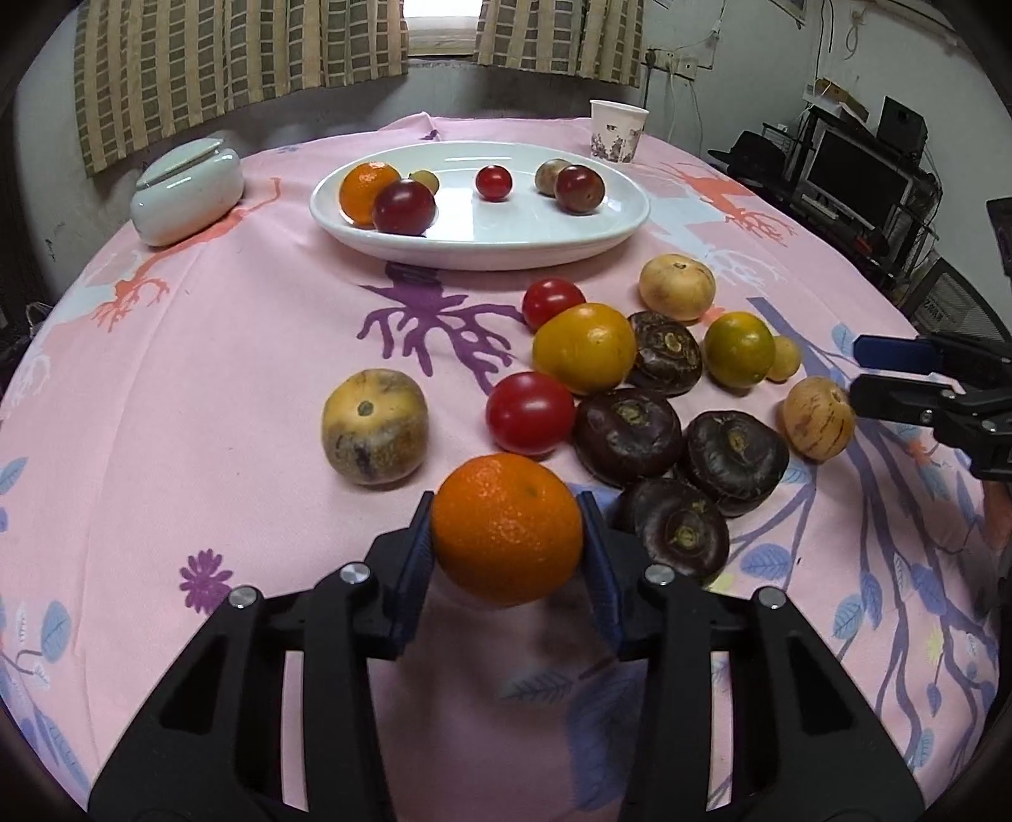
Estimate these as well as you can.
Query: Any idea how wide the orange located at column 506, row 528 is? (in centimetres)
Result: Probably around 4.0 cm.
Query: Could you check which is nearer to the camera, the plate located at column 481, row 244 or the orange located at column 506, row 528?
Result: The closer one is the orange.
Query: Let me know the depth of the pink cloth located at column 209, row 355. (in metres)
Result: Looks like 0.162 m.
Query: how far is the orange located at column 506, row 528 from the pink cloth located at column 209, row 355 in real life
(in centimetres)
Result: It's about 18.3 cm.
